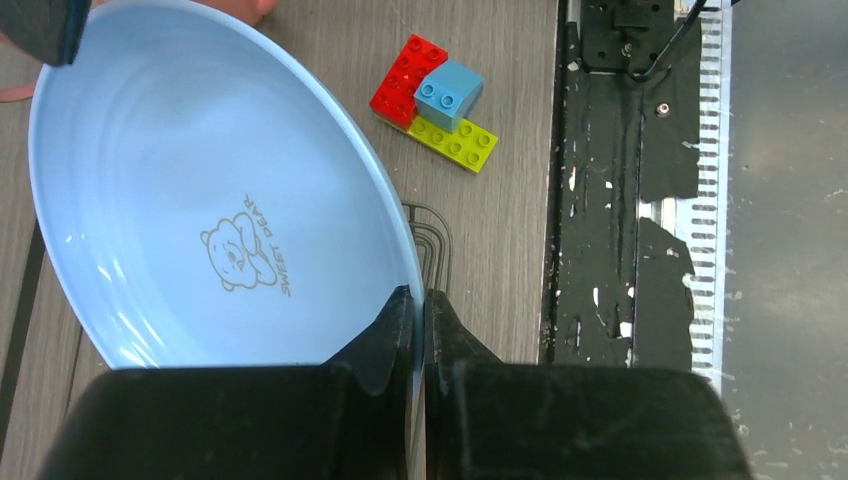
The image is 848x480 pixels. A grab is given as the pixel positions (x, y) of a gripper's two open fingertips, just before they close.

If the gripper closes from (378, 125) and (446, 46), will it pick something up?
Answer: Yes

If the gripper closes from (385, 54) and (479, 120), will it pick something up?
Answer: Yes

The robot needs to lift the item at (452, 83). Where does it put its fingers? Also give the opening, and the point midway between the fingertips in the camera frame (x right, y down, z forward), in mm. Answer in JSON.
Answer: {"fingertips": [[406, 146], [453, 40]], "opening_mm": 89, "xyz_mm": [5, -112, 328]}

